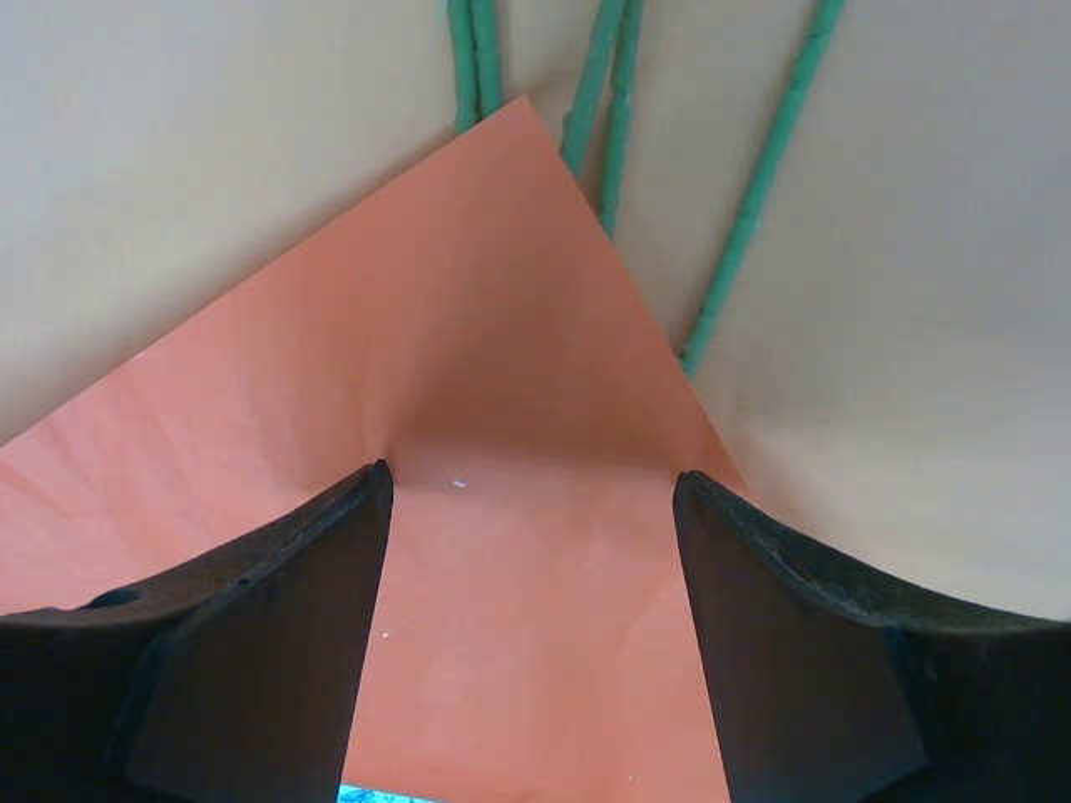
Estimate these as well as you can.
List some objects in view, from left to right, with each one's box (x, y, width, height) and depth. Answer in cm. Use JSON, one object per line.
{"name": "orange cloth", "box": [0, 100, 738, 703], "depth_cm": 15.3}
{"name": "green stick", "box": [447, 0, 32, 134], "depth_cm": 13.1}
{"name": "green stick", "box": [472, 0, 32, 117], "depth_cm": 13.1}
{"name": "green stick", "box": [561, 0, 63, 177], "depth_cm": 13.7}
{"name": "green stick", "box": [599, 0, 44, 238], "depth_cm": 14.2}
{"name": "green stick", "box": [681, 0, 164, 378], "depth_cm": 13.1}

